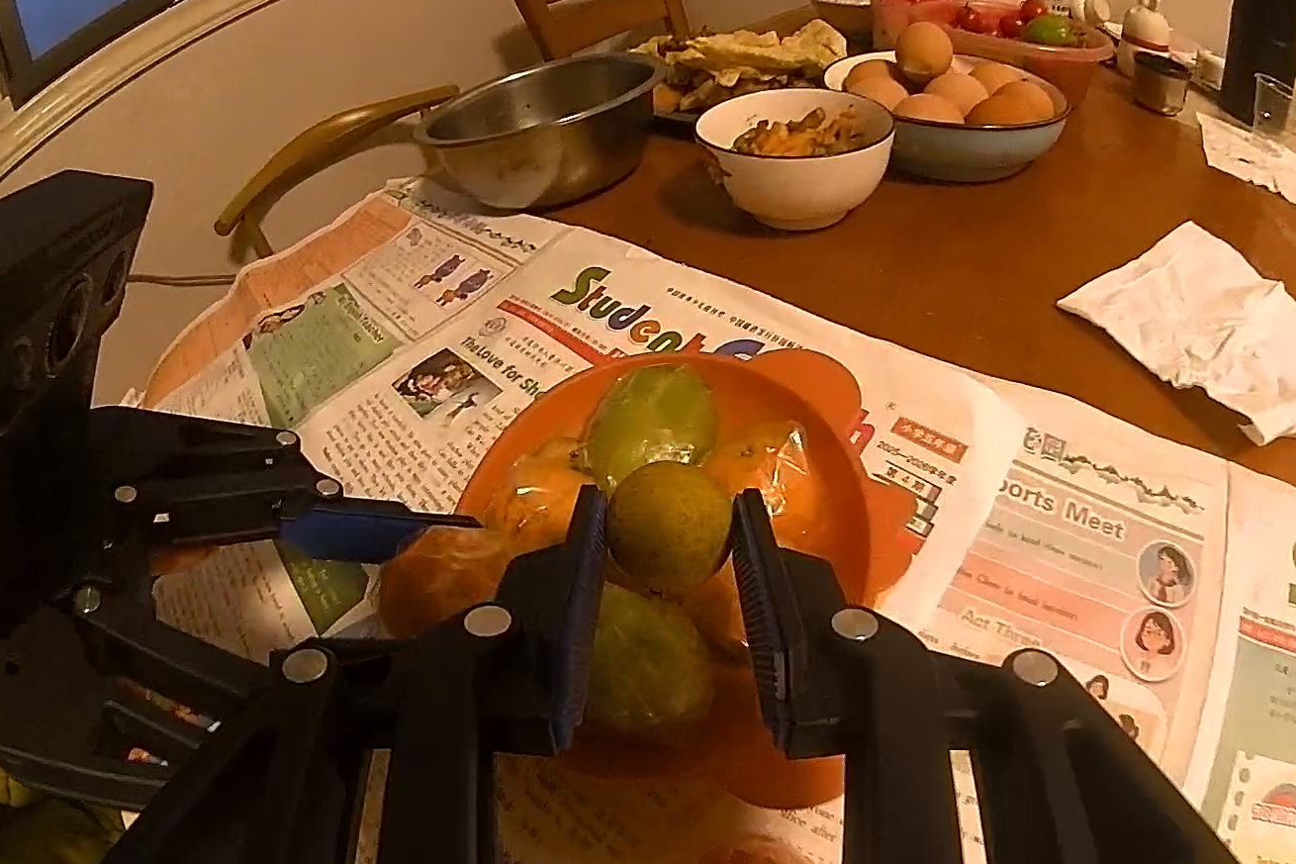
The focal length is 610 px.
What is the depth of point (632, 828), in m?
0.129
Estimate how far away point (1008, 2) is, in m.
0.495
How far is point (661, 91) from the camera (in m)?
0.503
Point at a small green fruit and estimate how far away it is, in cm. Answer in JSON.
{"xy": [669, 525], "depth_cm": 11.0}
